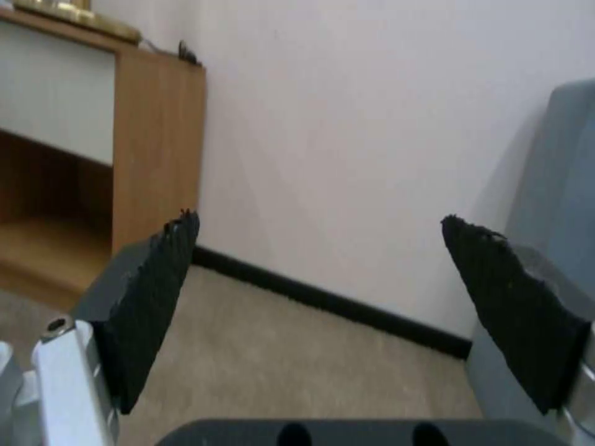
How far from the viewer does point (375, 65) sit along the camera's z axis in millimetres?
764

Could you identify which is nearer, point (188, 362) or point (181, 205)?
point (188, 362)

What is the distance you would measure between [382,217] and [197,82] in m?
0.555

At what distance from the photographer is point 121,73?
52.8cm

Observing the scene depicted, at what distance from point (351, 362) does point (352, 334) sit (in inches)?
3.74

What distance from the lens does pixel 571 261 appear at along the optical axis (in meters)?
0.603

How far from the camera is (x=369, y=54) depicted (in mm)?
762

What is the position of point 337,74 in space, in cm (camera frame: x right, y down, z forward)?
(9.9, -29.0, 78.2)

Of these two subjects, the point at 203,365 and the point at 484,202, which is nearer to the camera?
the point at 203,365

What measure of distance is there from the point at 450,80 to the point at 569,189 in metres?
0.303

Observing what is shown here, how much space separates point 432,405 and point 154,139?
30.14 inches

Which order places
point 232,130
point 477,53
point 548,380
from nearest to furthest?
point 548,380, point 477,53, point 232,130

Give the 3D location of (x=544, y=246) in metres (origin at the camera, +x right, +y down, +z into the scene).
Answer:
(0.504, 0.034, 0.620)

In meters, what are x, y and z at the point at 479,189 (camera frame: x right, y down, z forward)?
(0.460, -0.066, 0.771)

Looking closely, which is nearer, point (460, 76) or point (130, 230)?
point (130, 230)

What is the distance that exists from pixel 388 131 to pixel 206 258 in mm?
591

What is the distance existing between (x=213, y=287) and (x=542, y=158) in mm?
844

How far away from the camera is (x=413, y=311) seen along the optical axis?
2.804ft

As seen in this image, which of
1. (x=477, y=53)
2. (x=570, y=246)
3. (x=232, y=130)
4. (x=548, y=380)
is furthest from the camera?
(x=232, y=130)

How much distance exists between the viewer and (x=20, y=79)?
54.7 cm

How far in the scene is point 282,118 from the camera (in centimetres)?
82.4

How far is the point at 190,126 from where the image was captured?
78.3 cm

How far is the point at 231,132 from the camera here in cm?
85.3
